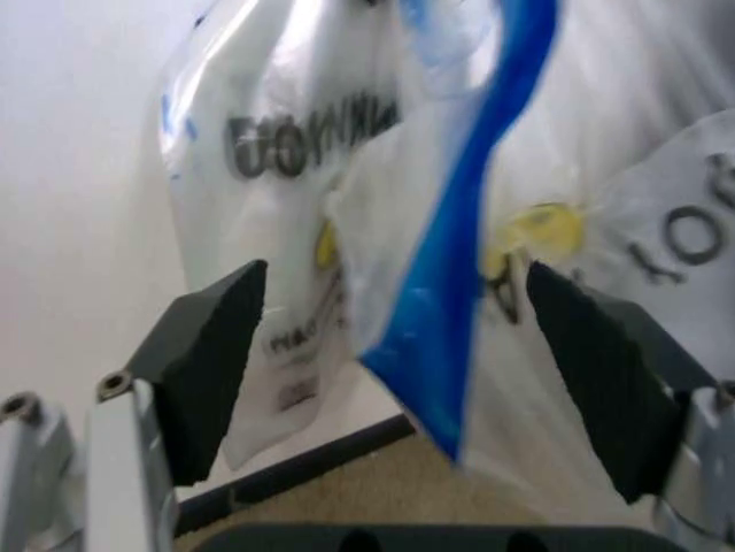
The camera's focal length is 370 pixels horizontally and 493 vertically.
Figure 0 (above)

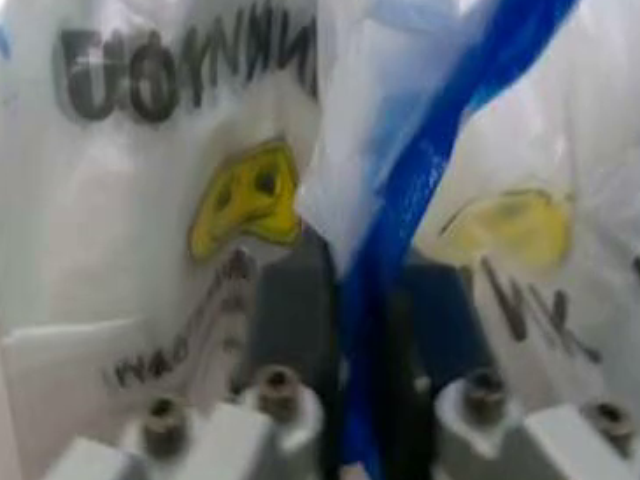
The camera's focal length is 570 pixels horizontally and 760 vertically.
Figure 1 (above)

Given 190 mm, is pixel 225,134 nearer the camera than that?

No.

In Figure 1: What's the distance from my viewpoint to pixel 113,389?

Depth: 340 mm.

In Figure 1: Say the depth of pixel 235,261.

394 mm from the camera.

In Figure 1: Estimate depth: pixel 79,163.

It's 282 mm away.

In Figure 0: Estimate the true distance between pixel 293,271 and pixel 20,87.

About 198 mm.

